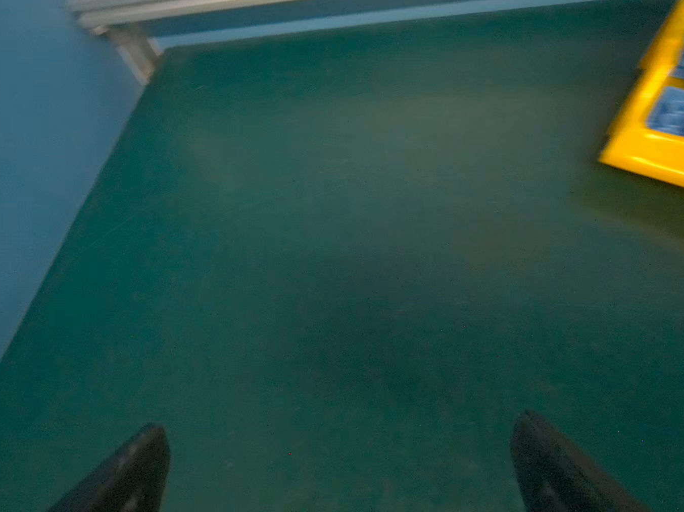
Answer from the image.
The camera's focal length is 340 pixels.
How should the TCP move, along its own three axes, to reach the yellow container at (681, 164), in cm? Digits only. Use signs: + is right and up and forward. [+24.7, +2.6, +17.0]
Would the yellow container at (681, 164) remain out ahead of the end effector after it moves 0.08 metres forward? yes
